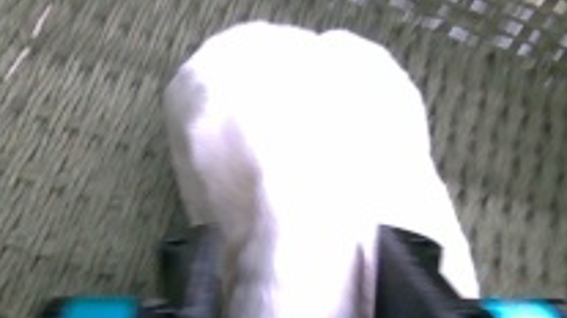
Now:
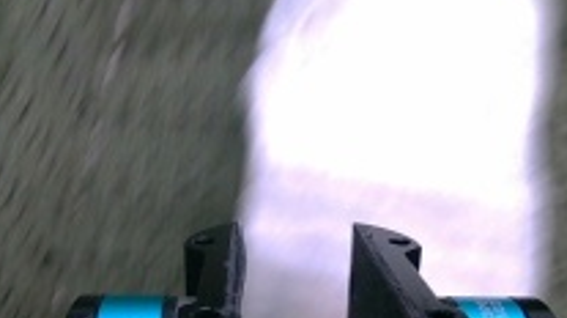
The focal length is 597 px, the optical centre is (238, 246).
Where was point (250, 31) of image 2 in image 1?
[159, 69]
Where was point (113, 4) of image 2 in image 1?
[39, 4]
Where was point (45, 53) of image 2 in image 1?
out of view
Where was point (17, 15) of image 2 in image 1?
out of view
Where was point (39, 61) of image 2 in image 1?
out of view
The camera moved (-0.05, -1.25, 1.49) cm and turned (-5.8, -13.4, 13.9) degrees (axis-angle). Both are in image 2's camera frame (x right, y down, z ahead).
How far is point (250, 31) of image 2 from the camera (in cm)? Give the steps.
Match in image 1: (159, 69)
Lens distortion: small
With the camera's turn undone = (159, 69) rotated by (5.8, 13.4, -13.9) degrees = (249, 12)
Disparity in y = 12 − 31 = -19 px
Pixels from centre = 12 − 246 = -234 px
Depth = (focal length × move down − pixels from centre × move ahead) ÷ disparity = (597 × (-1.25) − (-234) × 1.49) ÷ (-19) = (-746.25 − (-348.66)) ÷ (-19) = -397.59 ÷ (-19) = 20.9 cm
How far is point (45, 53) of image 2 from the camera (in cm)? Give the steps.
Match in image 1: out of view, so can't triangulate
Depth by eye ≈ 15.9 cm
